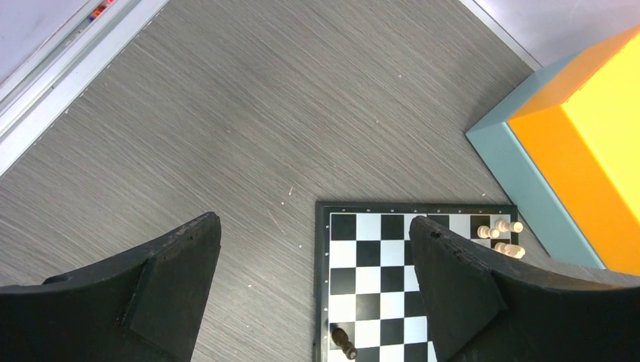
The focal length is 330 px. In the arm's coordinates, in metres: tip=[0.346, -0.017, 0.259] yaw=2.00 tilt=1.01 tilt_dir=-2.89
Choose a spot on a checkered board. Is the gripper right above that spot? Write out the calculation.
Checkered board: at (367, 290)
Where the gripper would land: (262, 220)
Offset right in the image ≈ 0.125 m
Offset up in the image ≈ -0.083 m
Image right, in the arm's axes = (cos(yaw), sin(yaw)) = (cos(2.00), sin(2.00)) = (-0.416, 0.909)
Image up, in the arm's axes = (-sin(yaw), cos(yaw)) = (-0.909, -0.416)
Move = offset right × image right + offset up × image up = 0.125 × (-0.416, 0.909) + (-0.083) × (-0.909, -0.416) = (0.023, 0.148) m
Goal = tip + move = (0.346, -0.017) + (0.023, 0.148) = (0.369, 0.131) m
Length of the move = √(0.023² + 0.148²) = 0.150 m
Lined up (within 0.02 m)? 0.150 ≥ 0.02, so no
